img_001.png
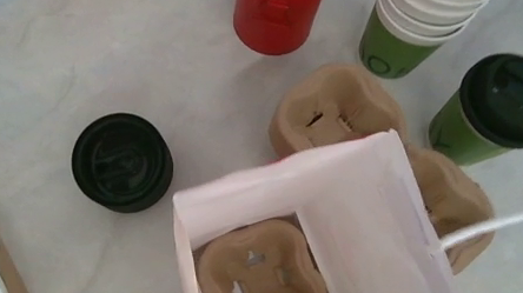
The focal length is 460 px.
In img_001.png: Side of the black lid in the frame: left.
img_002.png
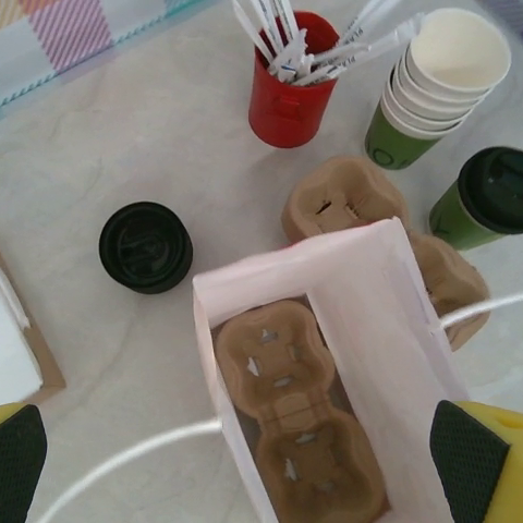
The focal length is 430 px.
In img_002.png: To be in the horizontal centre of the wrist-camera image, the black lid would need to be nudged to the right.
